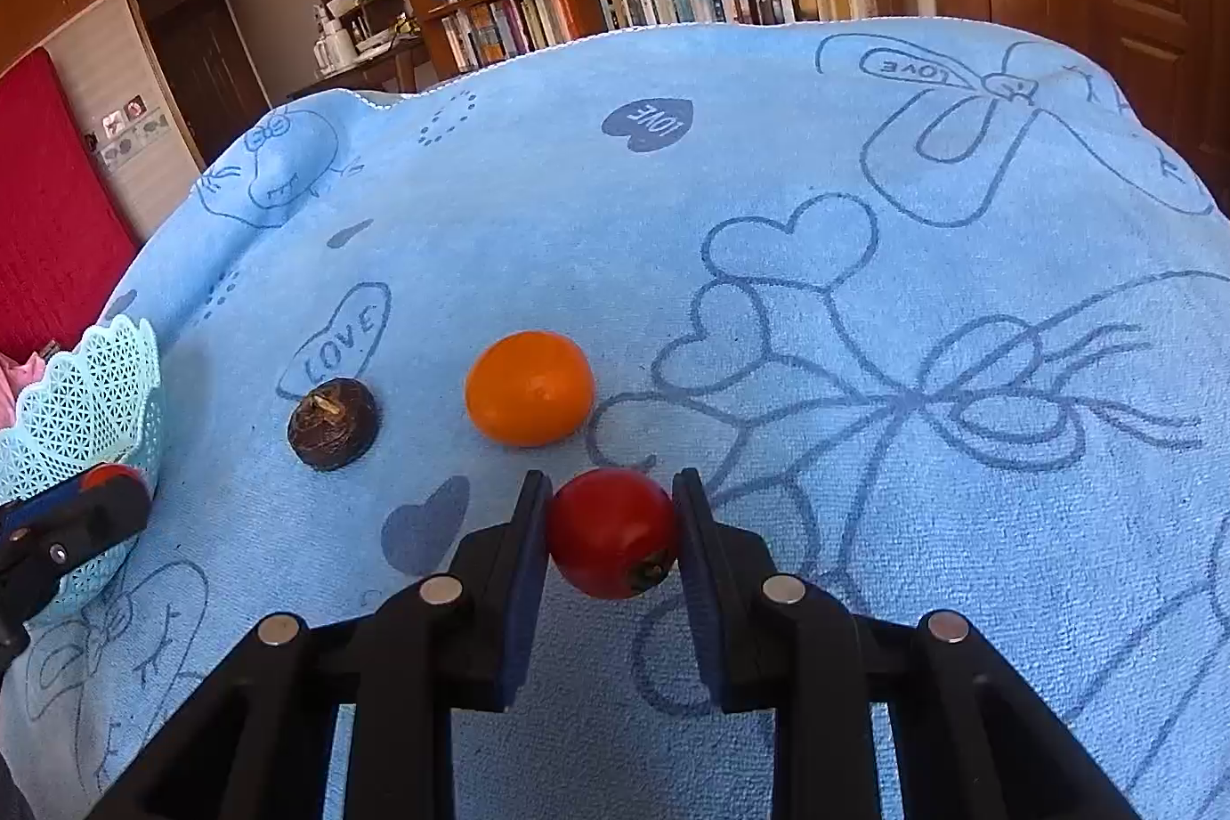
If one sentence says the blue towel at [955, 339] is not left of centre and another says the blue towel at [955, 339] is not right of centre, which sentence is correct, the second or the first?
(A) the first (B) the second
A
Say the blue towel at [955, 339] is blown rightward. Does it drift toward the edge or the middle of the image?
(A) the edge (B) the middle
A
